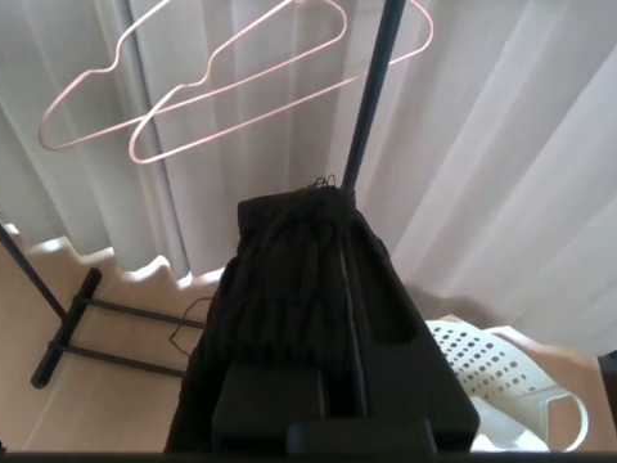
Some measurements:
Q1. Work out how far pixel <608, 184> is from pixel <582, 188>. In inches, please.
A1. roughly 1.7 in

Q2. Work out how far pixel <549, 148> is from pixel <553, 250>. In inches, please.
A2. roughly 13.7 in

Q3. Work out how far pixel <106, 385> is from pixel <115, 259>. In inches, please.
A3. roughly 18.1 in

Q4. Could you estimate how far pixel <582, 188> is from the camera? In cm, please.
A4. roughly 88.8 cm

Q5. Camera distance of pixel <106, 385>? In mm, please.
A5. roughly 1223 mm

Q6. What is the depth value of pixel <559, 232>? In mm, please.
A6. roughly 1008 mm

